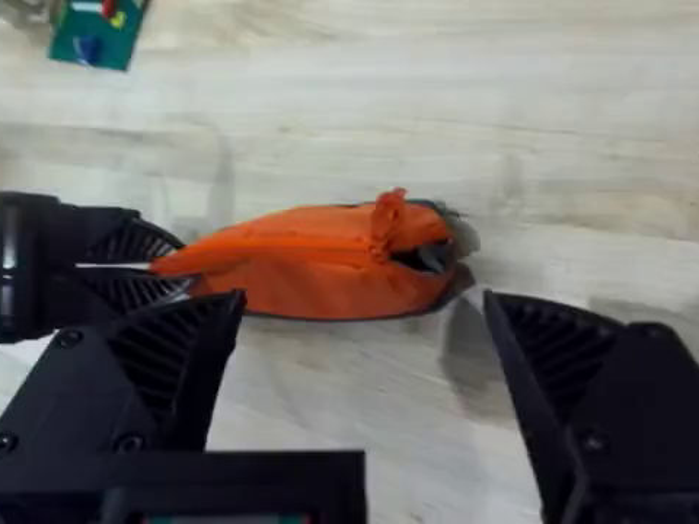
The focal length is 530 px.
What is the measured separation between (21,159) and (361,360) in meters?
0.55

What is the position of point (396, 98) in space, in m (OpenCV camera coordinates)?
(0.037, -0.130, 0.418)

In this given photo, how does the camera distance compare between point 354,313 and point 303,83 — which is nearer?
point 354,313

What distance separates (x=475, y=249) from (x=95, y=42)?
1.719ft

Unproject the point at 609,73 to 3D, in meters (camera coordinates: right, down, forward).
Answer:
(0.169, -0.123, 0.341)

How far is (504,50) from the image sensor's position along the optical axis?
37.9 centimetres

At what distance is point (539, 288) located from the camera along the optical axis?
34.5 centimetres

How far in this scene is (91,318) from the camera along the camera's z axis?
14.78 inches

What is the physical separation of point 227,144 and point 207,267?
6.67 inches

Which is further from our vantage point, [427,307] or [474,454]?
[427,307]

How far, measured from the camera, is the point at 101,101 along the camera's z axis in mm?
615

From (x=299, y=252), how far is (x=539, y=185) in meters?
0.17

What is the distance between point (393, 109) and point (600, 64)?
0.15 metres

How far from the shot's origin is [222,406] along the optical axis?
0.47 meters

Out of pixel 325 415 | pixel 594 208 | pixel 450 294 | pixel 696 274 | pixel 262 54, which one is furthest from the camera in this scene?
pixel 262 54

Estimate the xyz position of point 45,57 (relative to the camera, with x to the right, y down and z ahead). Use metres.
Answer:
(-0.392, -0.265, 0.691)

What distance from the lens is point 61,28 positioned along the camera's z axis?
673 millimetres

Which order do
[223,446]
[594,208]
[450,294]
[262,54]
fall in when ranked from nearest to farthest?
[594,208] → [450,294] → [223,446] → [262,54]

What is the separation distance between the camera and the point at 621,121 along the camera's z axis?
0.33m

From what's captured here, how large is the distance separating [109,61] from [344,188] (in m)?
0.37

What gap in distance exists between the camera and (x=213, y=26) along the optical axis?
1.766 ft

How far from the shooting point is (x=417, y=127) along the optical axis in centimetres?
40.6

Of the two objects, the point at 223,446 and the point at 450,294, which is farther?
the point at 223,446
